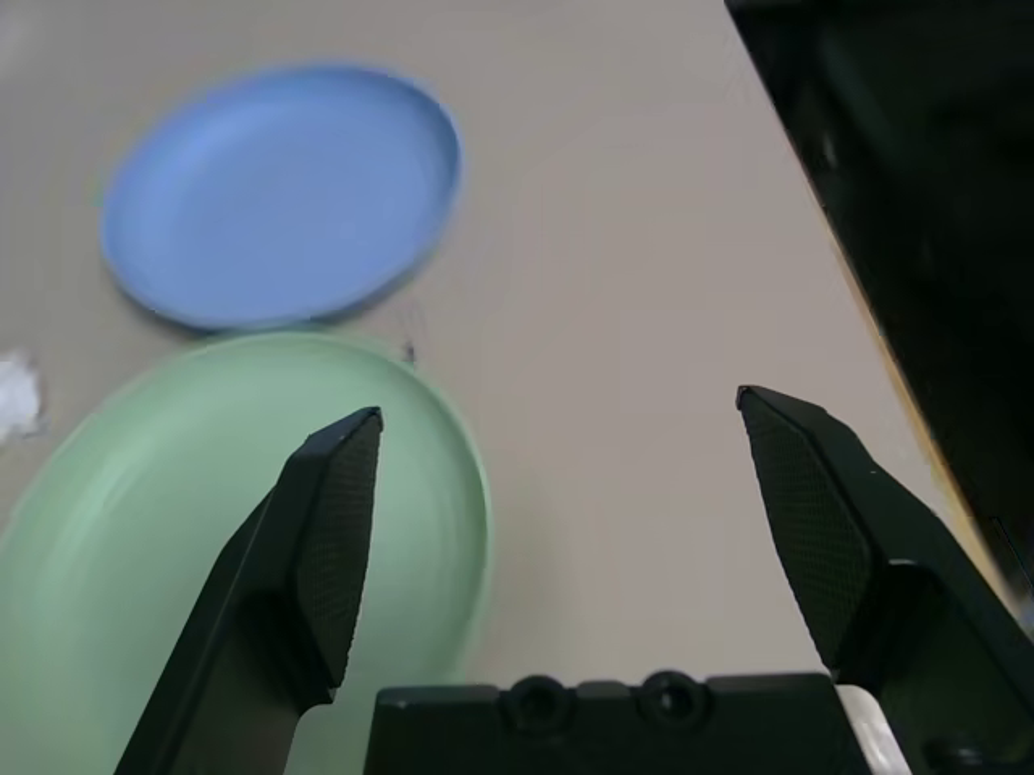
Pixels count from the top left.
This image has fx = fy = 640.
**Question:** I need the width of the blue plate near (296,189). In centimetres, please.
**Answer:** ~18.8 cm

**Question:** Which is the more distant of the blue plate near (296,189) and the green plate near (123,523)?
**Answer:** the blue plate

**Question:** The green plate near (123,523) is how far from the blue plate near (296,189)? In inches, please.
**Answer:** ~7.5 in

